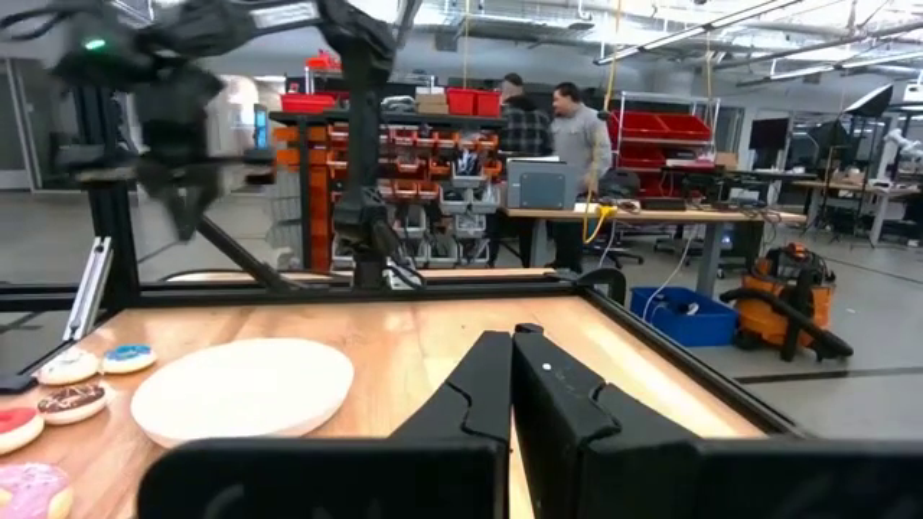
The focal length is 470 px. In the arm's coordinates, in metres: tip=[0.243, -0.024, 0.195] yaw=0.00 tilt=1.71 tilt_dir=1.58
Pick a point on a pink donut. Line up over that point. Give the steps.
Pink donut: at (33, 482)
Where the gripper would land: below the image
Offset right in the image ≈ -0.289 m
Offset up in the image ≈ 0.162 m
Image right, in the arm's axes = (cos(yaw), sin(yaw)) = (cos(0.00), sin(0.00)) = (1.000, 0.000)
Image up, in the arm's axes = (-sin(yaw), cos(yaw)) = (0.000, 1.000)
Move = offset right × image right + offset up × image up = -0.289 × (1.000, 0.000) + 0.162 × (0.000, 1.000) = (-0.289, 0.162) m
New position = tip + move = (0.243, -0.024) + (-0.289, 0.162) = (-0.046, 0.138) m
Distance to move = √((-0.289)² + 0.162²) = 0.331 m
Lined up before moving (within 0.02 m)? 0.331 ≥ 0.02, so no
